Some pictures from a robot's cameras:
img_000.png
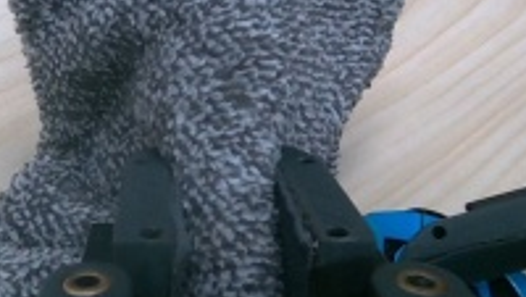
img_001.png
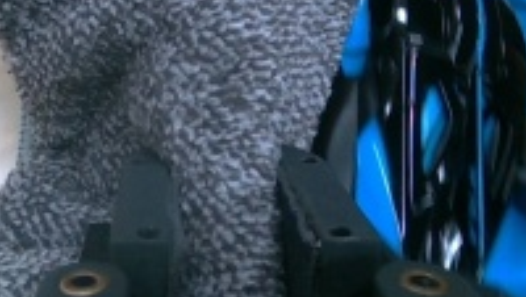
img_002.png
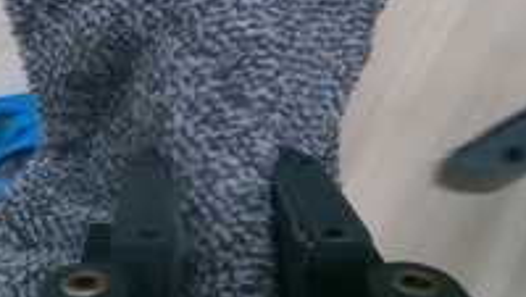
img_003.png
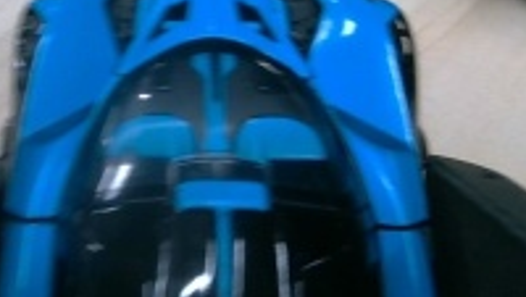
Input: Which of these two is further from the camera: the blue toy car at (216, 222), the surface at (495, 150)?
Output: the surface at (495, 150)
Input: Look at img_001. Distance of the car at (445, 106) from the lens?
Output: 14.0 cm
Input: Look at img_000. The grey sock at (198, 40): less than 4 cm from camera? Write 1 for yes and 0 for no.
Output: 0
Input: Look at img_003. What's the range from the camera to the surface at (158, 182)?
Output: 7.3 cm
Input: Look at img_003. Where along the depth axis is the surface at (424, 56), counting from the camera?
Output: 13.3 cm
